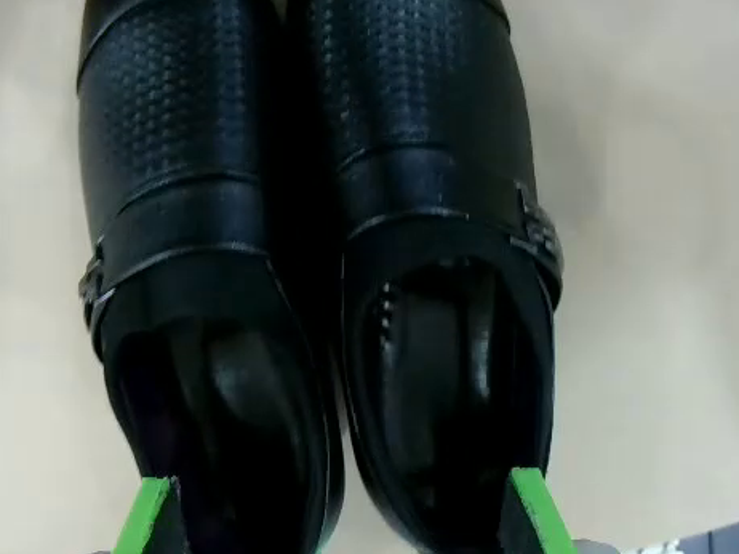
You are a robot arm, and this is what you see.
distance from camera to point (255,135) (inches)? 6.6in
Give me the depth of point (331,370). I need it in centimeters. 17.0cm
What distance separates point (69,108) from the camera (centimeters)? 22.2cm
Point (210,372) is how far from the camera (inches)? 5.9in
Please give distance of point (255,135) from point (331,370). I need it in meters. 0.073m
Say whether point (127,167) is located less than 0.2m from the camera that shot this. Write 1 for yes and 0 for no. 1
